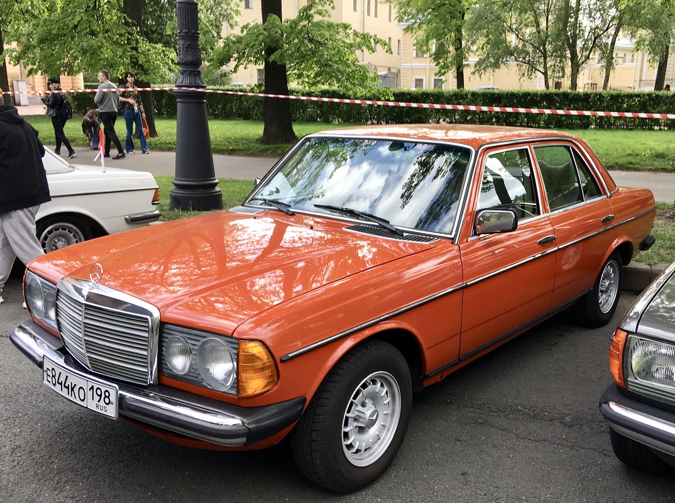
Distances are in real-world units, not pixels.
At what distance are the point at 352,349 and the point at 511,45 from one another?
2958 cm

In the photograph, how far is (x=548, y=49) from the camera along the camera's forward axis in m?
29.4

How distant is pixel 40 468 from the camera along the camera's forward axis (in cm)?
323

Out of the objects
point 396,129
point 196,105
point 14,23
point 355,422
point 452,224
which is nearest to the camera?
point 355,422

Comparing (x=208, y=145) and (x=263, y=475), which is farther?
(x=208, y=145)

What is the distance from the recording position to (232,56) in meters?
15.5

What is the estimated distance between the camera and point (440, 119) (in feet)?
78.0

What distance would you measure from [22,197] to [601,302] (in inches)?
191

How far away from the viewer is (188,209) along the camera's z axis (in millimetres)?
8586

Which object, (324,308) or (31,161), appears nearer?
(324,308)

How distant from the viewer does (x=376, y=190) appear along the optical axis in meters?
3.93

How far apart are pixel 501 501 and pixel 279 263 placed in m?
1.53

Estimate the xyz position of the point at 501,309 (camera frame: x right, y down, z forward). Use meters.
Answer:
(0.99, 0.35, 3.88)

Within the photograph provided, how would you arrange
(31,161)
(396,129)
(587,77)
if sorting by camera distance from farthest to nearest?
(587,77) > (31,161) > (396,129)

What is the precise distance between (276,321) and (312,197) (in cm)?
164

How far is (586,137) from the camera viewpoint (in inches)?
750

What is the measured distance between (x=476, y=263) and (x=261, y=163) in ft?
37.3

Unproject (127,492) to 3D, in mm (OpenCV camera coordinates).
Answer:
(-989, 1134, 3031)

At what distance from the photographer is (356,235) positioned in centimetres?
362

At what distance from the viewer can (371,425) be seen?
10.3 ft

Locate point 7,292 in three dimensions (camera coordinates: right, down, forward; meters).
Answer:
(-3.10, 0.39, 6.04)

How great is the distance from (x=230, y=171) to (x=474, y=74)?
21266mm

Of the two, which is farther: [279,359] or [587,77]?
[587,77]
